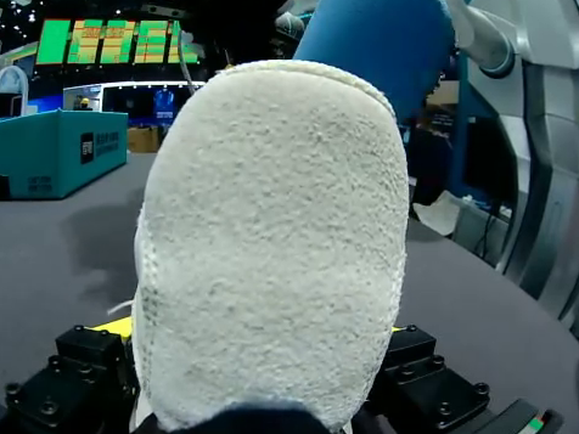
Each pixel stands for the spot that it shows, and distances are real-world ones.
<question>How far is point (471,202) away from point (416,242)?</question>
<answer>roughly 98.3cm</answer>
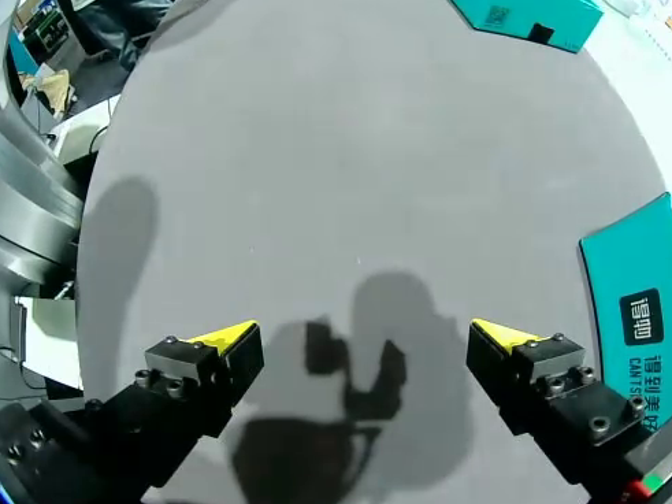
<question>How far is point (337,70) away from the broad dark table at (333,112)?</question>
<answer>roughly 7.8cm</answer>
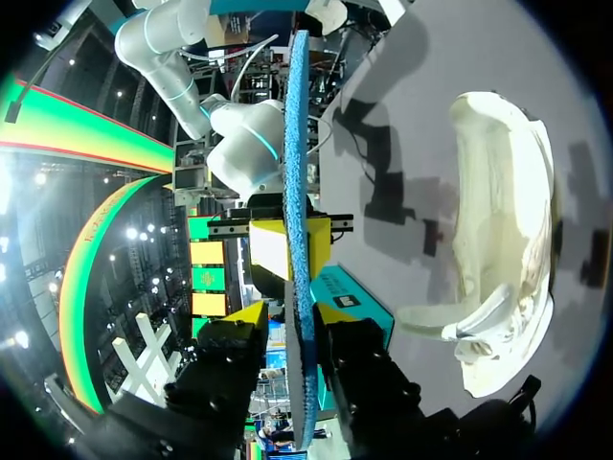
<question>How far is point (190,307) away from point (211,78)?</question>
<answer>roughly 716.1cm</answer>
